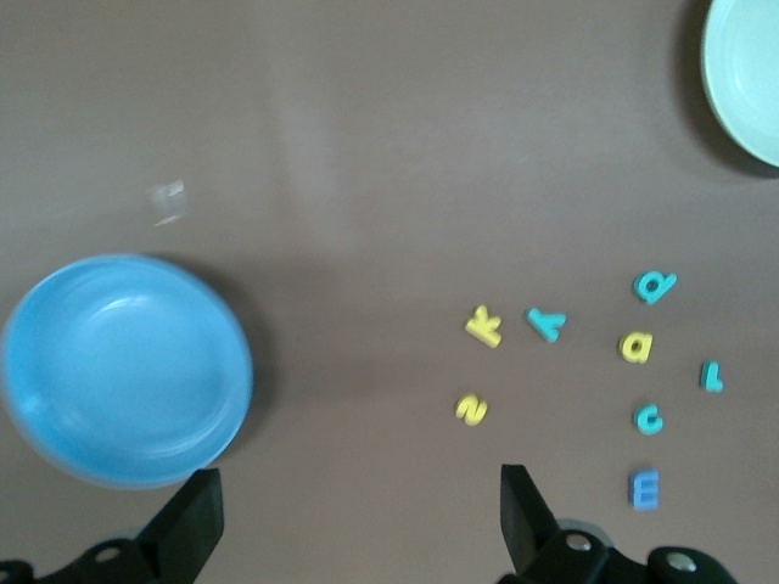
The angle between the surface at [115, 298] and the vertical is 80°.
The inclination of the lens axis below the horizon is 80°.
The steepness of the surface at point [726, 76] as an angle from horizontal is 21°.
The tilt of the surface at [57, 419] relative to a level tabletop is 33°.
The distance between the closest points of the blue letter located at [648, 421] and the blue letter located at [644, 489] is 36 millimetres.
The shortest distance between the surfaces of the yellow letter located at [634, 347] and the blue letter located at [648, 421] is 42 millimetres.
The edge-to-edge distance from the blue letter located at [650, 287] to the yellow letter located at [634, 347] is 25 millimetres.
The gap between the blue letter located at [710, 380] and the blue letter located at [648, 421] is 44 millimetres.
